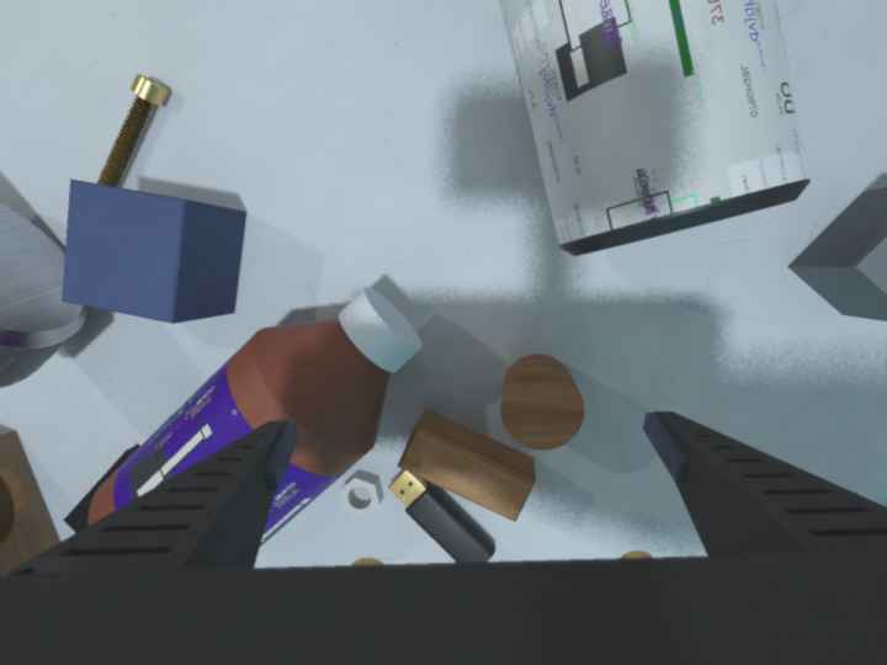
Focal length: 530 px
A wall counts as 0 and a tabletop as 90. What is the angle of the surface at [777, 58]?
Approx. 44°
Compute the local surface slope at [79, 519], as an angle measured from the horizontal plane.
Approx. 0°
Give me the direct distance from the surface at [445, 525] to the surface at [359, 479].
Approx. 4.1 cm
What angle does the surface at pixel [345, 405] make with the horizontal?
Approx. 46°
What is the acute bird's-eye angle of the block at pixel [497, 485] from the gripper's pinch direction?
Approx. 25°
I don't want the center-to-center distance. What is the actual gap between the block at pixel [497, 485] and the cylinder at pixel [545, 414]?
Approx. 1.3 cm
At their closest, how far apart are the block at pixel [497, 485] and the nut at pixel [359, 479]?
Approx. 2.1 cm
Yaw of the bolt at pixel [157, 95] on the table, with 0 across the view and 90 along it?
Approx. 59°
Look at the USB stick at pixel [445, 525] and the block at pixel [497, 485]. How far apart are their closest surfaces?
Approx. 0.8 cm
